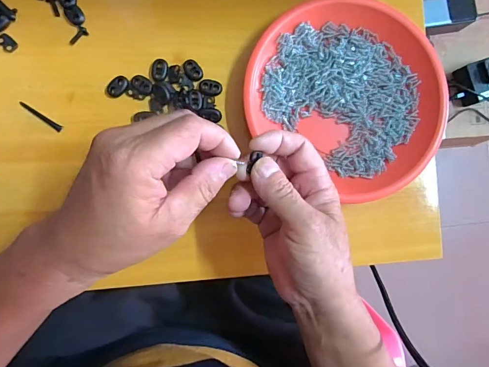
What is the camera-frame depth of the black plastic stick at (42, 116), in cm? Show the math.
Edge pixels: (19, 104), (62, 130)
True size across the view ≈ 4.6 cm
Apparent size = √((62 - 19)² + (130 - 104)²) = 50 px
Focal length ≈ 360 px
Depth = focal length · true size / apparent size = 360 · 4.6 / 50 = 33.1 cm
